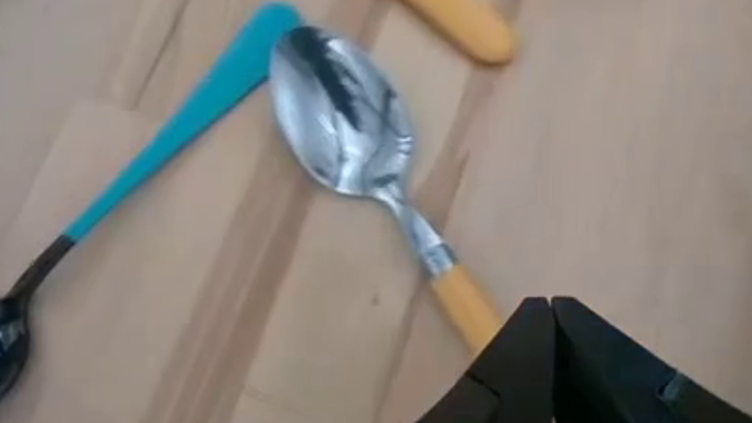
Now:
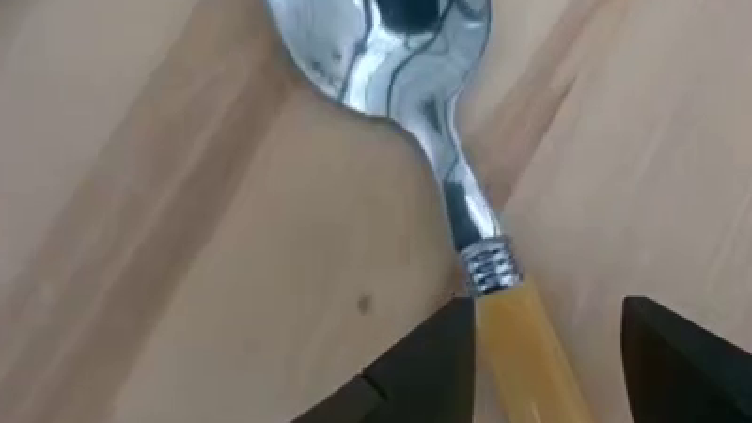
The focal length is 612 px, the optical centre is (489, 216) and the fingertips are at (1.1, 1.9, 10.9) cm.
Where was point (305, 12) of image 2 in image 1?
[310, 146]
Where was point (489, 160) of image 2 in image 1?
[429, 206]
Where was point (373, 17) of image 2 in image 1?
[344, 141]
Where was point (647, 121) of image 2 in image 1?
[519, 167]
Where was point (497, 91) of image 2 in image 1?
[426, 168]
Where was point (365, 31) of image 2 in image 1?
[341, 149]
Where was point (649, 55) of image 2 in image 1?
[512, 130]
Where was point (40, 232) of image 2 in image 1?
[195, 294]
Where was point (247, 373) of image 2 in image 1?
[317, 350]
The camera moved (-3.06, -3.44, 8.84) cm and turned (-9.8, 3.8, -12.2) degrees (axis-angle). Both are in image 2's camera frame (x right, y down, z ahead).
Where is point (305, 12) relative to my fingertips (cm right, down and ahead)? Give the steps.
In image 1: (310, 146)
Lens distortion: small, but the point shifts too little to triangulate reliably
Depth by eye ≈ 11.2 cm
Right of the camera = (x - centre x) * depth / focal length = (305 - 489) * 11.2 / 612 = -3.4 cm
Down from the camera = (y - centre y) * depth / focal length = (12 - 216) * 11.2 / 612 = -3.7 cm
From the fingertips = (right, down, depth) - fingertips = (-3.4, -3.7, 11.2) - (1.1, 1.9, 10.9) = (-4.5, -5.6, 0.3) cm
If I closed now, would that point be between the fingertips? no
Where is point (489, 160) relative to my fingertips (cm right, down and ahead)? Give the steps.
In image 1: (429, 206)
Lens distortion: small
Without the rotation = (429, 206) rotated by (9.8, -3.8, 12.2) degrees = (401, 83)
Parallax in x = 401 - 489 = -88 px
Pixels from centre = 401 - 489 = -88 px
Depth = (focal length * move right - pixels from centre * move ahead) / parallax = (612 * (-3.06) - (-88) * 8.84) / (-88) = (-1872.72 - (-777.92)) / (-88) = -1094.8 / (-88) = 12.4 cm
Right of the camera = (x - centre x) * depth / focal length = (489 - 489) * 12.4 / 612 = 0.0 cm
Down from the camera = (y - centre y) * depth / focal length = (160 - 216) * 12.4 / 612 = -1.1 cm
From the fingertips = (right, down, depth) - fingertips = (0.0, -1.1, 12.4) - (1.1, 1.9, 10.9) = (-1.1, -3.0, 1.5) cm
If I closed now, would that point be between the fingertips? no
